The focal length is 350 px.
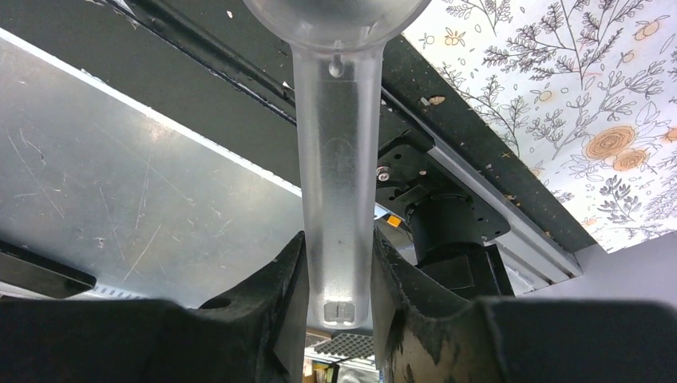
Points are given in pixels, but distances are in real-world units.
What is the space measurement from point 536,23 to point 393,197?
7.10 inches

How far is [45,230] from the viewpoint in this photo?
0.37 m

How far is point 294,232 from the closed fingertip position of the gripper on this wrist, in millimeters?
248

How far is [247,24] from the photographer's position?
214mm

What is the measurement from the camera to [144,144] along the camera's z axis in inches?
11.12

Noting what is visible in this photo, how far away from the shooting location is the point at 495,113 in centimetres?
27.7

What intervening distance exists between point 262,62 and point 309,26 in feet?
0.55

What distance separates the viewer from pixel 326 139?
0.10 m

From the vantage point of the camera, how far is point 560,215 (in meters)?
0.41

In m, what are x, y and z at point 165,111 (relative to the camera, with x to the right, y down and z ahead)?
(-0.132, -0.063, 0.258)

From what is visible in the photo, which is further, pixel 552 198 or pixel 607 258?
pixel 607 258

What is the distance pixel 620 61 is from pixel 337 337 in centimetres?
59.5

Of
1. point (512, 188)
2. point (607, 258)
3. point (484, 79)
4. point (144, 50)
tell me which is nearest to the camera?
point (144, 50)

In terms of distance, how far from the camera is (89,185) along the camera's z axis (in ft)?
1.04

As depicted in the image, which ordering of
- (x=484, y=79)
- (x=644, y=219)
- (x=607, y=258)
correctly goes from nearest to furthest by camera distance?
(x=484, y=79) → (x=644, y=219) → (x=607, y=258)

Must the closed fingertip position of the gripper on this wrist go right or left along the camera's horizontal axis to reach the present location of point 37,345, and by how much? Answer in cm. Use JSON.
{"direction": "left", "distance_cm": 2.7}

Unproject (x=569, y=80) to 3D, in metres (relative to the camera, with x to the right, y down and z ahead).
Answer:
(0.170, -0.086, 0.255)

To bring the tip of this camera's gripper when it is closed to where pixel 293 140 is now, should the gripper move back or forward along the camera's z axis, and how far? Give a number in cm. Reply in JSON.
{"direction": "forward", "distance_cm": 13.4}

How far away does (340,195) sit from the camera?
10.7 centimetres

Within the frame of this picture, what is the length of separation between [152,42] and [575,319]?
257 mm

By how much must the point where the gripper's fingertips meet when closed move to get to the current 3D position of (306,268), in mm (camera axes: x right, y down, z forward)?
(-11, 6, -34)

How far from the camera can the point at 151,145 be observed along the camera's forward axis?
284mm

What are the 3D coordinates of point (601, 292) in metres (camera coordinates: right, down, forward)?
(0.372, 0.139, 0.489)

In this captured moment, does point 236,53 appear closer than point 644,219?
Yes

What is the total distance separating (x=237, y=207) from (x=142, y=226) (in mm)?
114

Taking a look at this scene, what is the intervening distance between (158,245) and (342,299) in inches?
13.63

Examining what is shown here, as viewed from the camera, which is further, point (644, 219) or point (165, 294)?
point (165, 294)
